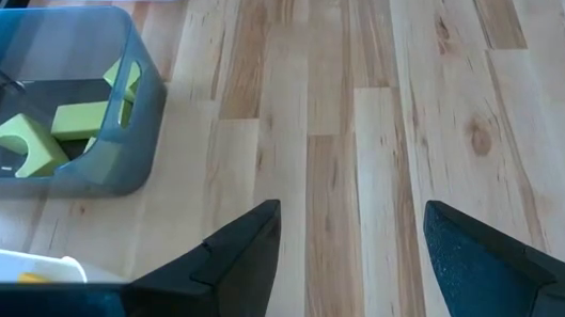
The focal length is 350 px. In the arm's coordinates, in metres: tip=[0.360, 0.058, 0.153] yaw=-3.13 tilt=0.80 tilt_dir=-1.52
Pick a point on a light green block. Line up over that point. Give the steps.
Light green block: pixel (19, 135)
Where the gripper would land: (352, 281)
Offset right in the picture ≈ -0.270 m
Offset up in the picture ≈ 0.111 m
Picture right, in the arm's axes = (cos(yaw), sin(yaw)) = (cos(-3.13), sin(-3.13)) = (-1.000, -0.012)
Picture up, in the arm's axes = (-sin(yaw), cos(yaw)) = (0.012, -1.000)
Move = offset right · picture right + offset up · picture up = -0.270 · (-1.000, -0.012) + 0.111 · (0.012, -1.000) = (0.271, -0.108) m
New position = tip + move = (0.360, 0.058) + (0.271, -0.108) = (0.631, -0.050) m
Length of the move = √(0.271² + (-0.108)²) = 0.292 m
Lined up before moving (within 0.02 m)? 0.292 ≥ 0.02, so no
